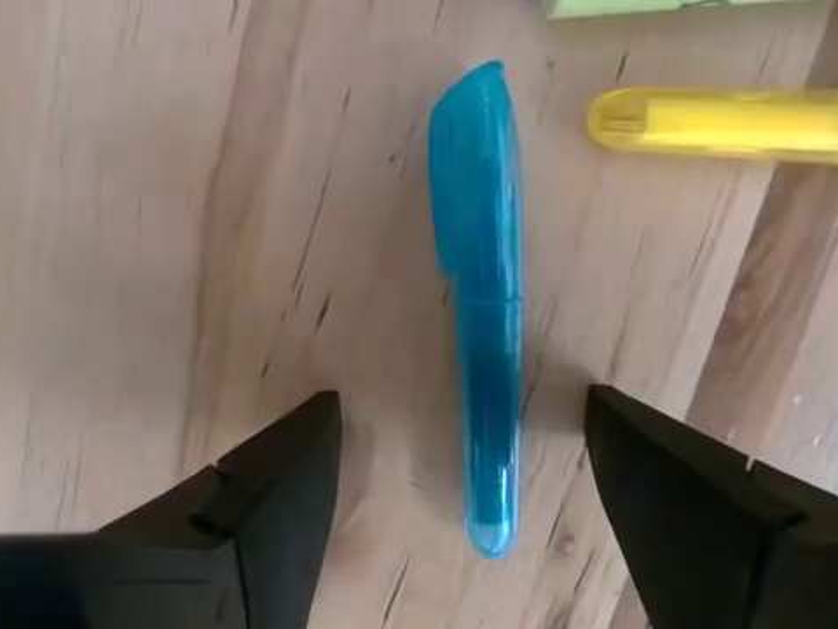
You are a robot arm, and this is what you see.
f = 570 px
(1) Does the hand have to go higher or lower in its camera image to point at the yellow marker at column 772, row 128? Answer in JSON.
Solution: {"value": "up"}
(2) How far does the slim translucent blue marker at column 480, row 299 lie from the point of view of this shot? In cm, please. Answer in JSON.
Solution: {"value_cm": 9.2}
(3) The yellow marker at column 772, row 128, left or right of the fingertips, and how much? In cm, please. Answer in JSON. Use signs: + is right.
Solution: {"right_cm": 4.3}
(4) Depth to the yellow marker at column 772, row 128, please. In cm, please. Answer in JSON.
Solution: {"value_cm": 8.5}
